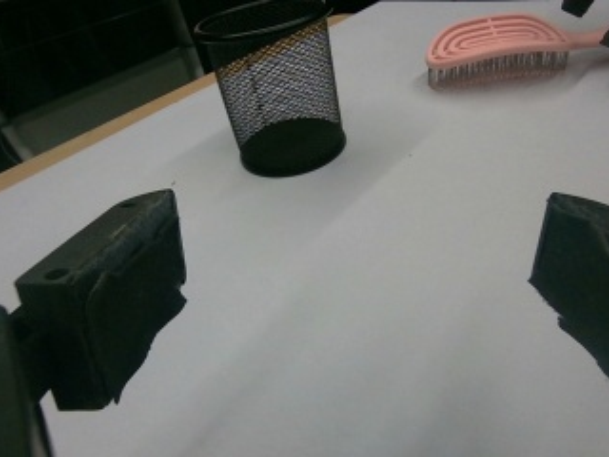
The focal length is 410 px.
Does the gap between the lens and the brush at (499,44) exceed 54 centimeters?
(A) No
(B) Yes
(A) No
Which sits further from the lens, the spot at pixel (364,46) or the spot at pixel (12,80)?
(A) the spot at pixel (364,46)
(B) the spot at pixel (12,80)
(B) the spot at pixel (12,80)
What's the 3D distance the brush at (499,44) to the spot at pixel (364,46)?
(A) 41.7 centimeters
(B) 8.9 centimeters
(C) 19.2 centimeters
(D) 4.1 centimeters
(C) 19.2 centimeters
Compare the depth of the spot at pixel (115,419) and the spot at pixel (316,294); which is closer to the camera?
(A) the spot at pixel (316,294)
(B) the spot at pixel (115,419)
(B) the spot at pixel (115,419)
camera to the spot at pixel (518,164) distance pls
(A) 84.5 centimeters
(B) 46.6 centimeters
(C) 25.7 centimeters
(C) 25.7 centimeters
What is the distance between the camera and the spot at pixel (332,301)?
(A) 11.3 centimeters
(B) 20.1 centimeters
(B) 20.1 centimeters
